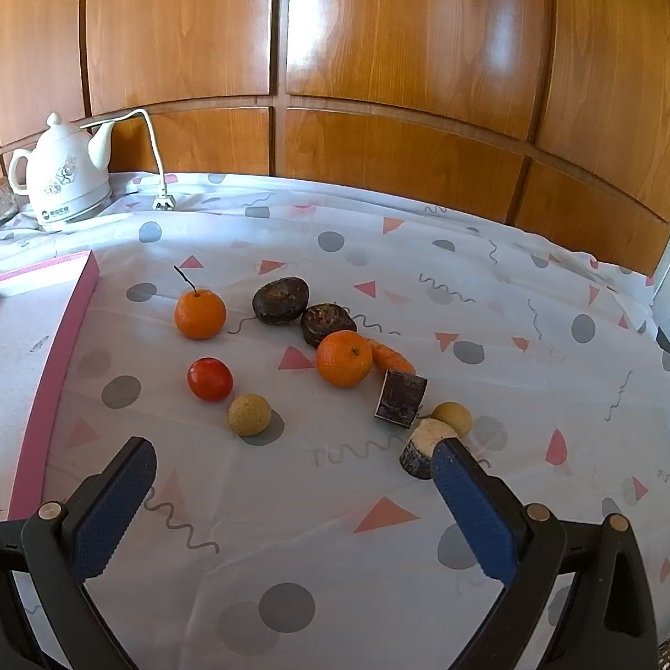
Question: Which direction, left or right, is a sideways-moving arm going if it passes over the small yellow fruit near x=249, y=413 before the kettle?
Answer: Left.

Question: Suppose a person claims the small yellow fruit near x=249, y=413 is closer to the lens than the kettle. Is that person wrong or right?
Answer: Right.

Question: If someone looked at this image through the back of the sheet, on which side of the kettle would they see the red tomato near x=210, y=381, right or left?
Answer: Left.

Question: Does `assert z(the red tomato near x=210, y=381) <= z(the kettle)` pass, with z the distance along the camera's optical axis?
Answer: Yes.

